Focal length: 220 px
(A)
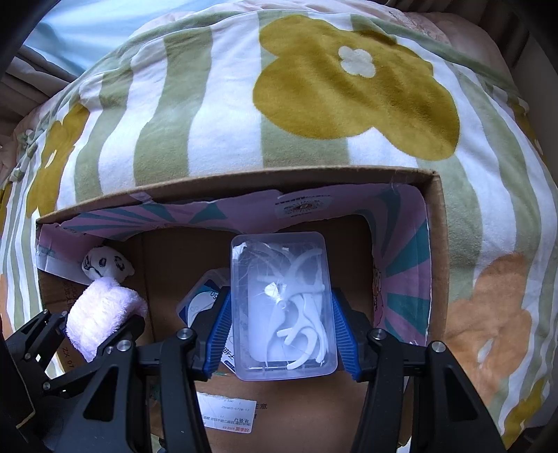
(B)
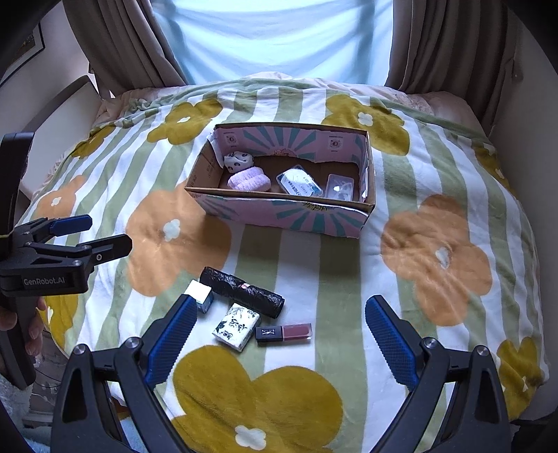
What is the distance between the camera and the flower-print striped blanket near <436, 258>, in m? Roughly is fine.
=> About 0.33 meters.
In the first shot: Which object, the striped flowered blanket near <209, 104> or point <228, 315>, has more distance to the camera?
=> The striped flowered blanket near <209, 104>.
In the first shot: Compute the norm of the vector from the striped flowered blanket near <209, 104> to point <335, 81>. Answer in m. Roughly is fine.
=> About 0.14 meters.
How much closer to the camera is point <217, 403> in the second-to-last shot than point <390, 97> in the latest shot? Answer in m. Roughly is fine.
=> 0.42 meters.
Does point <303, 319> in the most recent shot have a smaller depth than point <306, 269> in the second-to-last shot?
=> No.
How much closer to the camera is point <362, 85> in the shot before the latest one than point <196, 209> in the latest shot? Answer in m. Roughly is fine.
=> 0.26 meters.
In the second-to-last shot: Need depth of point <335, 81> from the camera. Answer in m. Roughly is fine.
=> About 0.18 meters.
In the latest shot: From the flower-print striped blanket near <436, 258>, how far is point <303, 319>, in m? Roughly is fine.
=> About 0.28 meters.
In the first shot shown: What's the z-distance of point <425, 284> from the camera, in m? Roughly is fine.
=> About 0.08 meters.
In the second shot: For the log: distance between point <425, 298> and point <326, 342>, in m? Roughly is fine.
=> About 0.19 meters.
